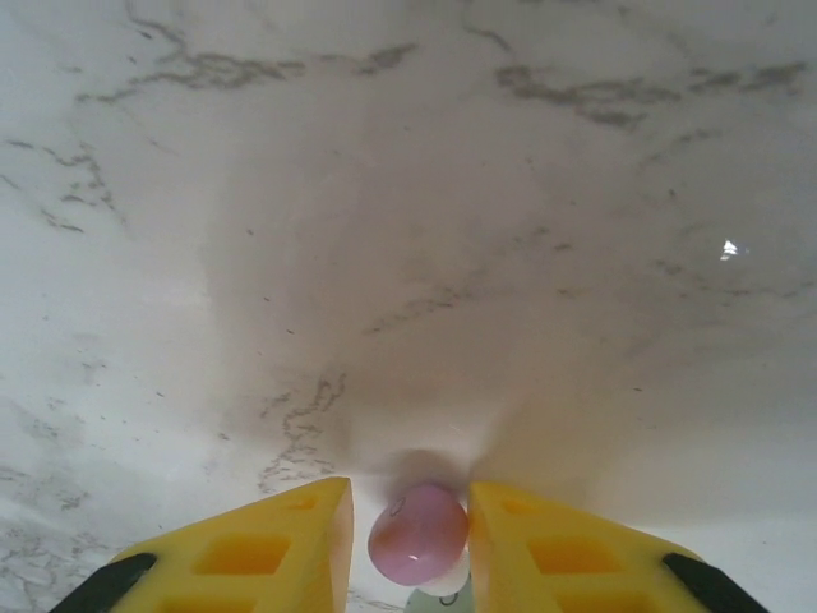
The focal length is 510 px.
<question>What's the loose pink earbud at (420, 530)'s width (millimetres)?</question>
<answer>About 19 mm</answer>
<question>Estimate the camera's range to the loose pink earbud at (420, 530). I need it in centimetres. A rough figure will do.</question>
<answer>About 9 cm</answer>
